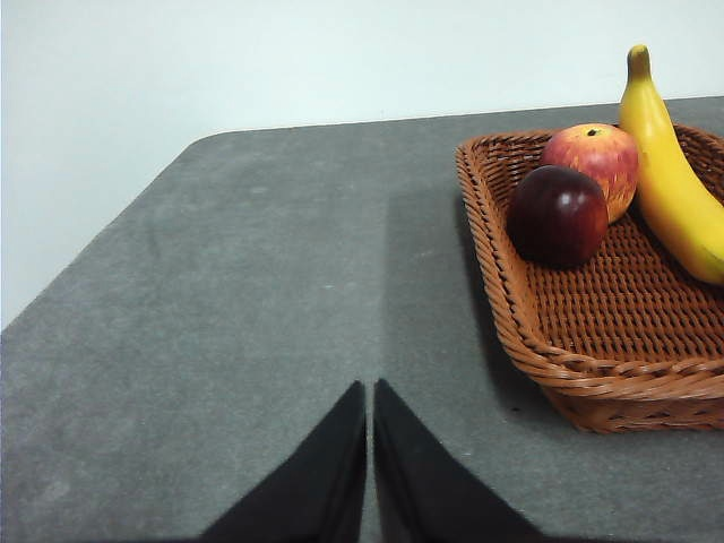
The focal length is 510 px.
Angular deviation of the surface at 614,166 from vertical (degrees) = 25
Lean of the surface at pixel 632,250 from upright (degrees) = 89
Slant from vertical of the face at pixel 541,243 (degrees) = 9
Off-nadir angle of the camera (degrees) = 58
